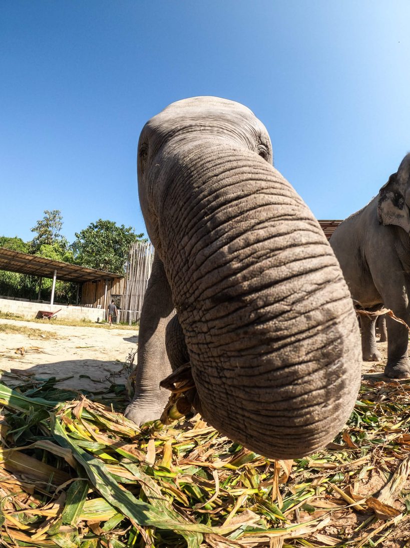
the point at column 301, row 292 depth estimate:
2.08 meters
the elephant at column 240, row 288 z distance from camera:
2.14 meters
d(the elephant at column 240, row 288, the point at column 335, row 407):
0.73 meters
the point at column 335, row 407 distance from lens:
2.16 meters
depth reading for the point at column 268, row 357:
2.10 meters
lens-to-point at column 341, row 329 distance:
2.11 meters
